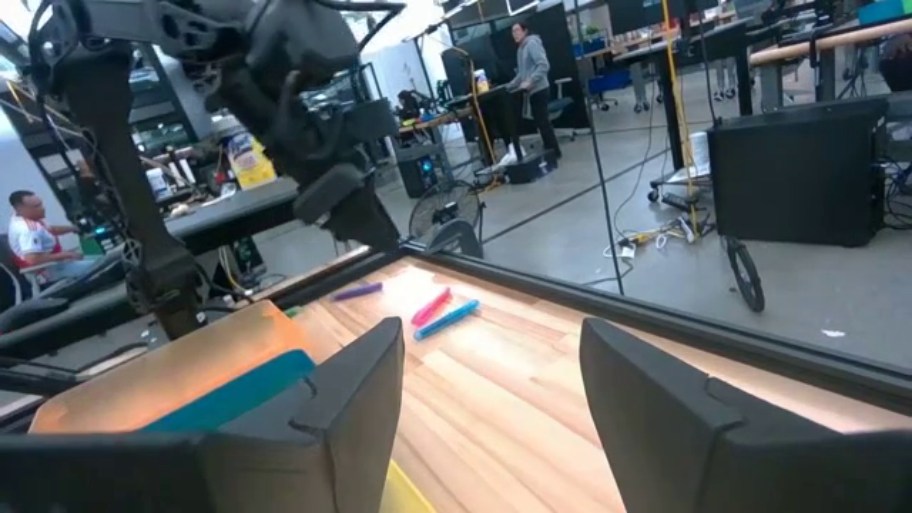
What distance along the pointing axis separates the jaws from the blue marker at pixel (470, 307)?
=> Around 400mm to go.
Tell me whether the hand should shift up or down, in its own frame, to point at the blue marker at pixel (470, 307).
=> You'd move down.
